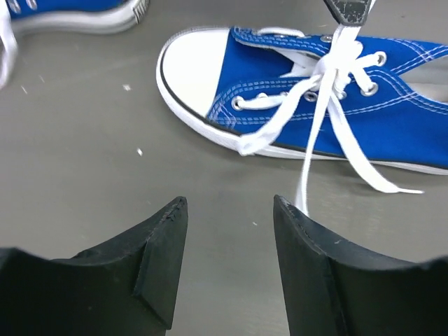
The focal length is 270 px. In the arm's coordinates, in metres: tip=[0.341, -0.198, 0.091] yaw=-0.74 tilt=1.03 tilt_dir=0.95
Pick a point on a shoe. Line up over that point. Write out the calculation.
Shoe: at (22, 17)
Where the gripper would land: (248, 205)
Gap right in the image ≈ -0.202 m
Gap up in the image ≈ 0.171 m
Image right, in the arm's axes = (cos(yaw), sin(yaw)) = (cos(-0.74), sin(-0.74)) = (0.738, -0.674)
Image up, in the arm's axes = (-sin(yaw), cos(yaw)) = (0.674, 0.738)
Move = gap right * image right + gap up * image up = -0.202 * (0.738, -0.674) + 0.171 * (0.674, 0.738) = (-0.034, 0.262) m
New position = tip + move = (0.341, -0.198) + (-0.034, 0.262) = (0.307, 0.064) m
Distance to move = sqrt((-0.034)^2 + 0.262^2) = 0.264 m
Lined up already (within 0.02 m)? 0.264 >= 0.02, so no
